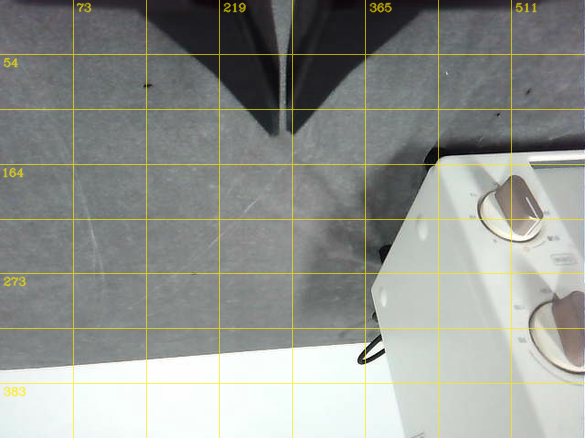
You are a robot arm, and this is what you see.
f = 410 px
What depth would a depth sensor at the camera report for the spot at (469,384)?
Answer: 9.6 inches
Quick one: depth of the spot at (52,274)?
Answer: 16.3 inches
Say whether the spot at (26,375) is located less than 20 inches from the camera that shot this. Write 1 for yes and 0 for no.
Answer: 0
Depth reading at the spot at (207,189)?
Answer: 12.9 inches
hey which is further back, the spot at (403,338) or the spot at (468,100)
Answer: The spot at (403,338)
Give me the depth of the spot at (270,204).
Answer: 13.8 inches
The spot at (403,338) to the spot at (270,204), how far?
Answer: 6.3 inches
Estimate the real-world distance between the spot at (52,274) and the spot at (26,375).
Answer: 13.1 inches
